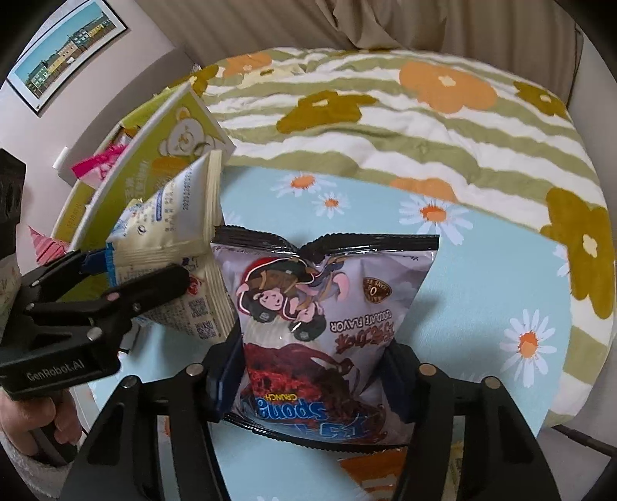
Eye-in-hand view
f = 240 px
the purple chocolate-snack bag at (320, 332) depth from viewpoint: 8.5 centimeters.
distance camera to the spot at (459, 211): 16.6 centimeters.
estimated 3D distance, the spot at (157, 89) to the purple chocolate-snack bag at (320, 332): 159.6 centimeters.
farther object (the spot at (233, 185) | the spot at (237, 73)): The spot at (237, 73).
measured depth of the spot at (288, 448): 13.2 centimeters.
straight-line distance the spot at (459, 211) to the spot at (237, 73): 115.4 centimeters.
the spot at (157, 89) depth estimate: 90.0 centimeters.
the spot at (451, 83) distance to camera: 42.1 centimeters.
